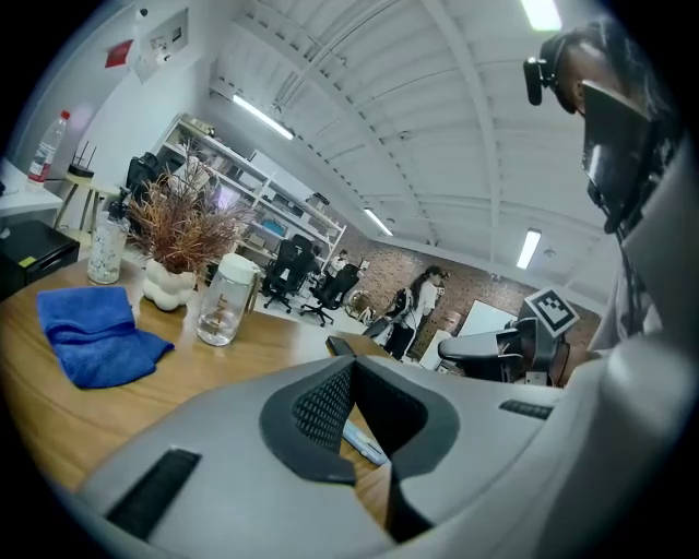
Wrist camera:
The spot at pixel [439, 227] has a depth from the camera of 3.51 metres.
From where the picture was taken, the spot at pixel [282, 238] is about 2.97 metres away.
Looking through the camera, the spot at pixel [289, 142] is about 2.60 metres away.
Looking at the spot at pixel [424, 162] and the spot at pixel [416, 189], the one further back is the spot at pixel [416, 189].
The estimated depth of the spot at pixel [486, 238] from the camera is 2.81 metres.
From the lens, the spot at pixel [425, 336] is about 3.46 metres away.
